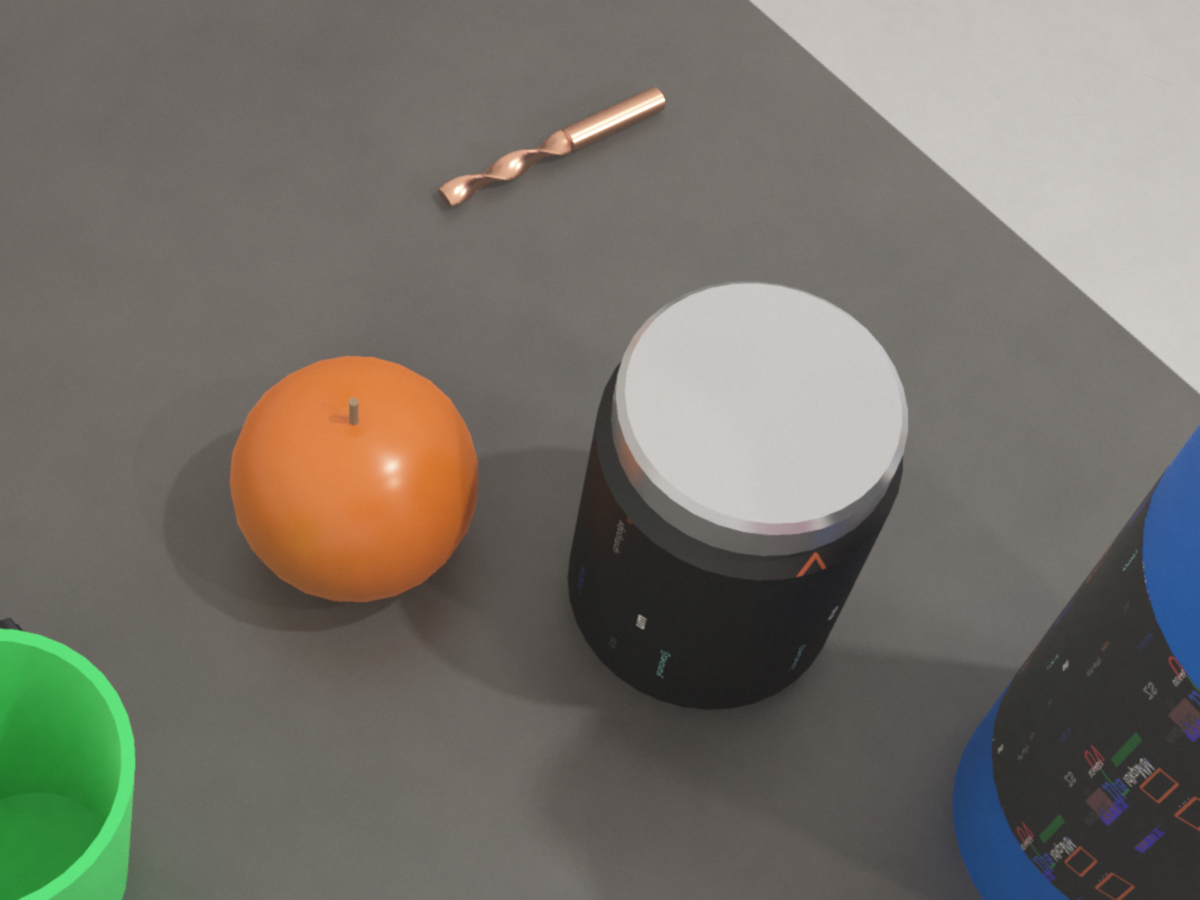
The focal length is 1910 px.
What's the distance between the jar near (733, 492) and the spot at (989, 563)?
15.2 centimeters.
What's the distance between the spot at (402, 727) and the spot at (475, 132)?
21.2 centimeters.
What's the distance between the spot at (571, 555) and the spot at (741, 607)?
7.9 centimeters.
What's the distance between the spot at (577, 476) and the spot at (195, 203)?
15.5 centimeters.
Range to the jar near (733, 492)?
45.3 centimeters.
Find the distance between the spot at (195, 203) and the camera.
61.2 centimeters.
What's the depth to the spot at (475, 132)?
63.8 centimeters.
depth from camera for the spot at (577, 476)
57.6 centimeters.
